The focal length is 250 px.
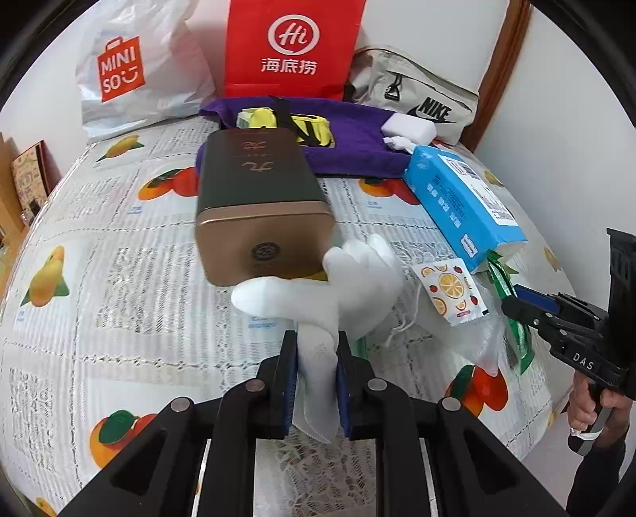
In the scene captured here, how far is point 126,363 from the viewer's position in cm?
11.4

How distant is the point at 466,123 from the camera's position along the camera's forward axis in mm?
428

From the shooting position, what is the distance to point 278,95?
35.3 centimetres

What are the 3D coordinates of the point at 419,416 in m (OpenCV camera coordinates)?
(0.034, 0.046, 0.064)

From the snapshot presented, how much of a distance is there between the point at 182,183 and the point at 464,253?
29.8 centimetres

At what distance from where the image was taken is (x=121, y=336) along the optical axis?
0.401 ft

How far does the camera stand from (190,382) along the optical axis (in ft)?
0.40

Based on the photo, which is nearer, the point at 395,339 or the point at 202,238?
the point at 202,238

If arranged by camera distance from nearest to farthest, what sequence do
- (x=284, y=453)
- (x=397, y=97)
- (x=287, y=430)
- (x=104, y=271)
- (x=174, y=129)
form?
(x=287, y=430) < (x=284, y=453) < (x=104, y=271) < (x=174, y=129) < (x=397, y=97)

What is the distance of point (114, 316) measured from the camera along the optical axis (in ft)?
0.42

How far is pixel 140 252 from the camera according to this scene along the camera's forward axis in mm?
161

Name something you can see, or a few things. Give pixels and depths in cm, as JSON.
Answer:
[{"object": "white glove", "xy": [341, 286], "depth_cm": 13.0}]

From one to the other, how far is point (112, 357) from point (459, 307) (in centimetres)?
26.2

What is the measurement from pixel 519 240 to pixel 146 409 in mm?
343

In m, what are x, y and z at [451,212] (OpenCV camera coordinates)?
(0.145, -0.067, 0.222)

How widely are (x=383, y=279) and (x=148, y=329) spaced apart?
5.95 inches

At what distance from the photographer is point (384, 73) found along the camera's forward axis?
35.0 cm
